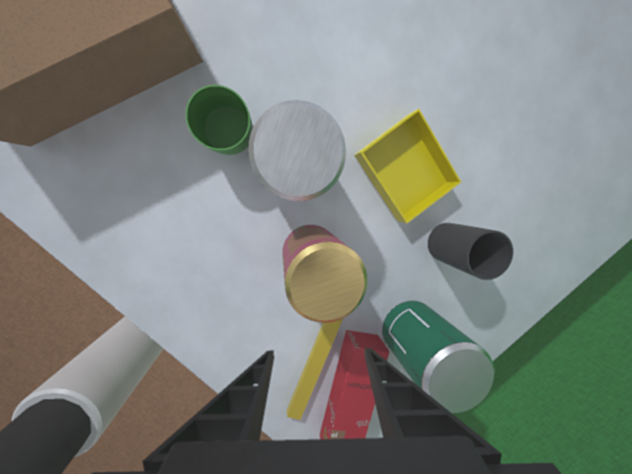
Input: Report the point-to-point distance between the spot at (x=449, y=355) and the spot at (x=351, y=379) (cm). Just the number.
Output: 12
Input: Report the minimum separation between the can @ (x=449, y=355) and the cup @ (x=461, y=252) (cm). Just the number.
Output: 6
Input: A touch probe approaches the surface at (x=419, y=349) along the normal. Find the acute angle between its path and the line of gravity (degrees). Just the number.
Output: 90
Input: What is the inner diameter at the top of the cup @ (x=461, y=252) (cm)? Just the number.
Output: 5
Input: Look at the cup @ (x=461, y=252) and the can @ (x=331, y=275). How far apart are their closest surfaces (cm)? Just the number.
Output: 12
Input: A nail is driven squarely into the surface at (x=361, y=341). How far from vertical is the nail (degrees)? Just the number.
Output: 90
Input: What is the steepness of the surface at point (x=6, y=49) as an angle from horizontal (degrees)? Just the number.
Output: 0
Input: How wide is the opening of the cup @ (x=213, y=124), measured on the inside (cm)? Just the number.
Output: 5
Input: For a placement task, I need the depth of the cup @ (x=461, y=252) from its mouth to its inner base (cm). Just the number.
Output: 7
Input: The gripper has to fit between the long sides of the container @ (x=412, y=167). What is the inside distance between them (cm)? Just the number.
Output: 7
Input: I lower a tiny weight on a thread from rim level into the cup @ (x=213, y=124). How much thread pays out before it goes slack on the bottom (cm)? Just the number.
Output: 5
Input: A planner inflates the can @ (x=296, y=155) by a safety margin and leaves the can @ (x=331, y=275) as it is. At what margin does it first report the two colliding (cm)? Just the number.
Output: 3
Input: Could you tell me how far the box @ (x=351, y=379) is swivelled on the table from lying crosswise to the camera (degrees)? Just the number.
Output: 77
